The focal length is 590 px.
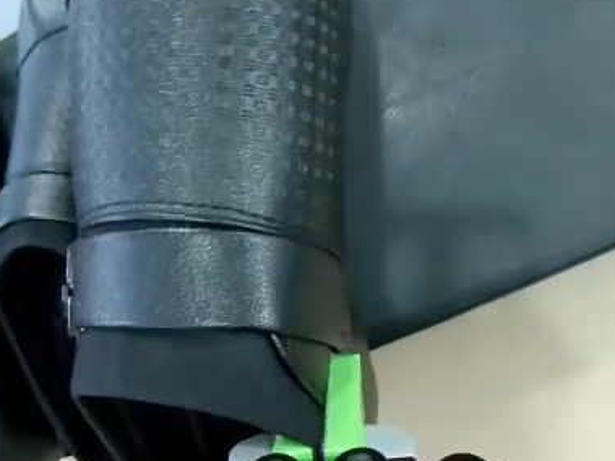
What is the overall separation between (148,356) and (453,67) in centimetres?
21.4

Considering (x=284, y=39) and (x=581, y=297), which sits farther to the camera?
(x=581, y=297)

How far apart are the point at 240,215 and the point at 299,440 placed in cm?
4.8

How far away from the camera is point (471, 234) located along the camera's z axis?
27.8cm

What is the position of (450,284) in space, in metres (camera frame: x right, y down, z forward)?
(0.070, 0.027, 0.282)

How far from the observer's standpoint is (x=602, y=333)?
1.045 feet

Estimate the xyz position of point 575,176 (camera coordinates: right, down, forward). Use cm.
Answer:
(13.0, -2.7, 26.6)

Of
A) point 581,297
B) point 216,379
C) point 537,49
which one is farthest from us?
point 581,297

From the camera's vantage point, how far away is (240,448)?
0.120 m

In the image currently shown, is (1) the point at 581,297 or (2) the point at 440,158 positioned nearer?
(2) the point at 440,158

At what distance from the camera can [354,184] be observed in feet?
0.938

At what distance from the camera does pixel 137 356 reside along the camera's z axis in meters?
0.115

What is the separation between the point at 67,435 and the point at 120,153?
161mm

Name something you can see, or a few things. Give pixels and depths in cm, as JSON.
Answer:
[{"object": "stand", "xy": [510, 109], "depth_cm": 26.9}, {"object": "shoe", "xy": [203, 77], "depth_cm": 12.0}]

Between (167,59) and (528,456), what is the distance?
1.020ft

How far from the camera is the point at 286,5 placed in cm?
12.5

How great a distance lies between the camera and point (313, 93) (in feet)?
0.427

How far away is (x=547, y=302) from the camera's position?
1.081 feet
